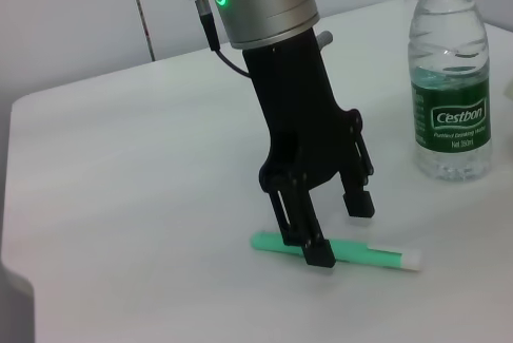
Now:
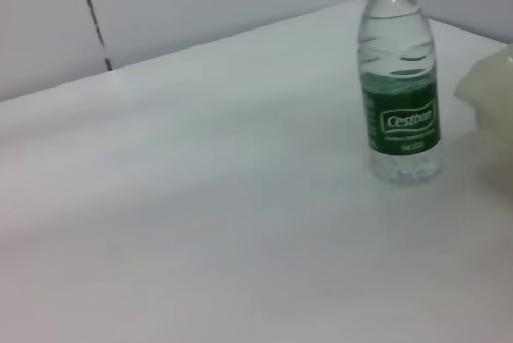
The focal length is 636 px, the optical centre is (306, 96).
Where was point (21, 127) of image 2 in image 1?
[70, 115]
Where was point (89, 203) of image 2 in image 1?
[137, 190]
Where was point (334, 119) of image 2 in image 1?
[378, 116]
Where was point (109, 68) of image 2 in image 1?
[152, 58]
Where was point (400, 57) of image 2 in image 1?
[452, 53]
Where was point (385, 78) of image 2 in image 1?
[435, 74]
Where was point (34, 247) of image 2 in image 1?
[84, 230]
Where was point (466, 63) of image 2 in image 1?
out of view
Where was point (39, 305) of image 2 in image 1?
[90, 286]
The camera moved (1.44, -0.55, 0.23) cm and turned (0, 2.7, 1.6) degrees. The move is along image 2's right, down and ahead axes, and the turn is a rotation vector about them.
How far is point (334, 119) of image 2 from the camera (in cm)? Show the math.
In image 1: (378, 116)
Lens distortion: small
With the camera's turn undone = (378, 116) rotated by (0, -2.7, -1.6) degrees = (348, 114)
Parallax in x = 348 - 334 = 14 px
Pixels from centre = 348 - 306 = 42 px
Depth = (focal length · move right - pixels from centre · move ahead) / parallax = (636 · 1.44 - 42 · 0.23) / 14 = (915.84 - 9.66) / 14 = 906.18 / 14 = 64.7 cm
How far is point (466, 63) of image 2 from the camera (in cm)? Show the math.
In image 1: out of view, so can't triangulate
Depth by eye ≈ 71.3 cm
